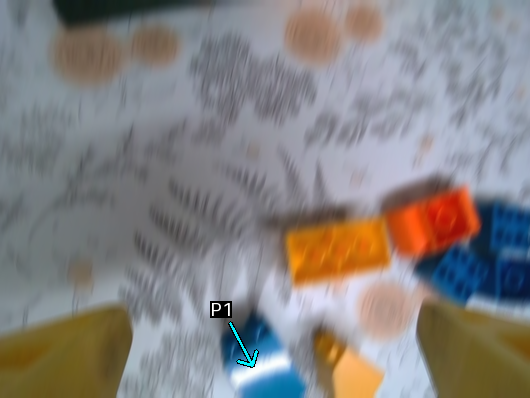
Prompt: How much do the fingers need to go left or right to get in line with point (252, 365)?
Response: 1.0 centimetres to the left

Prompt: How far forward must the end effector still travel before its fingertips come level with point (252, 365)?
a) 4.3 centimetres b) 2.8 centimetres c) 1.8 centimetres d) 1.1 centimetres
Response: a)

